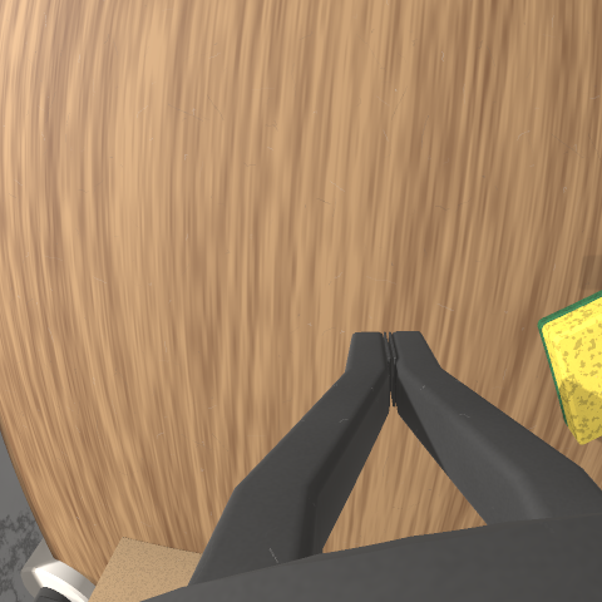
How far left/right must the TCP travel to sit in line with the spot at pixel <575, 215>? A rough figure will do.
10 cm to the right
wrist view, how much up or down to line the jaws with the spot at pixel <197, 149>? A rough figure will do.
7 cm up
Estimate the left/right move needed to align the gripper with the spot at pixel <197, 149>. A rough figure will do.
8 cm to the left
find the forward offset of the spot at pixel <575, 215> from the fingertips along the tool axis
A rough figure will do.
About 7 cm
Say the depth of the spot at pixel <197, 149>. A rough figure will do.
About 19 cm
